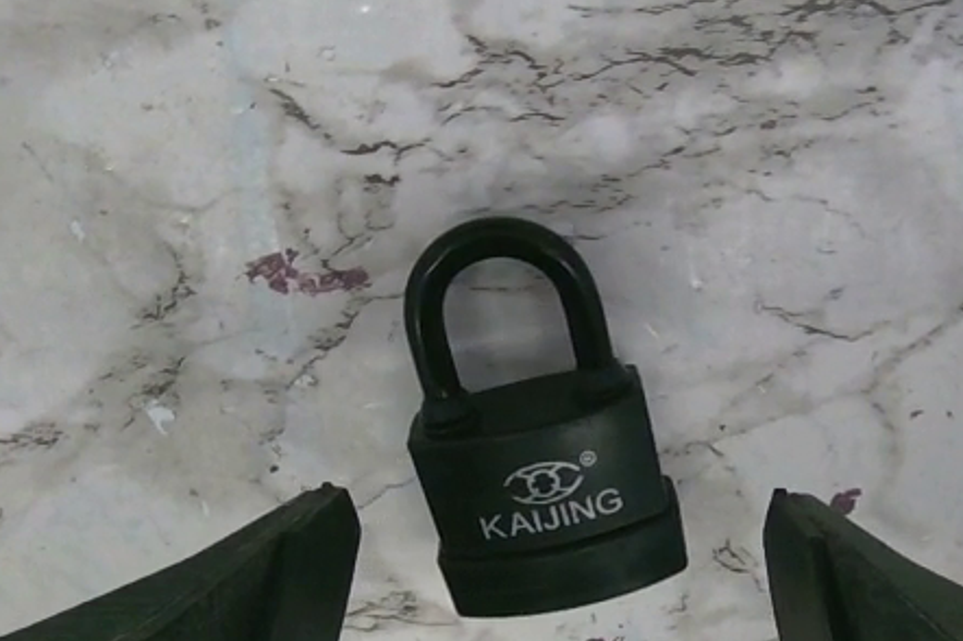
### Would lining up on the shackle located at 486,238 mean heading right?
no

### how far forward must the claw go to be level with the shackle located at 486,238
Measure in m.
0.054 m

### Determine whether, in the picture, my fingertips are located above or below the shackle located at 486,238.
below

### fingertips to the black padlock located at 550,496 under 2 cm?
no

